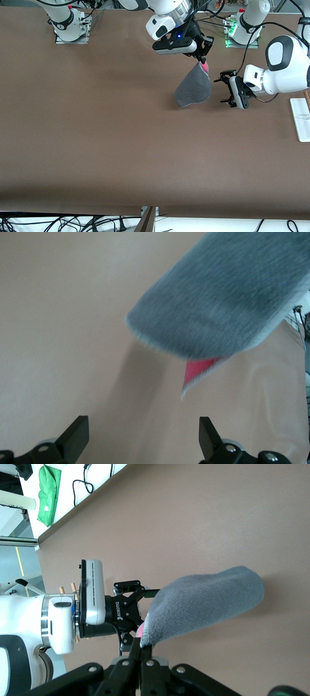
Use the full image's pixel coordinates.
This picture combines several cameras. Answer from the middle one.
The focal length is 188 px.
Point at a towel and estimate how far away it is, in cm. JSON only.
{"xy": [217, 304], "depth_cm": 11.5}
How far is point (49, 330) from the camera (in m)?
0.35
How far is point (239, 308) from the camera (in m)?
0.12
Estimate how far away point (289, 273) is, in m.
0.11
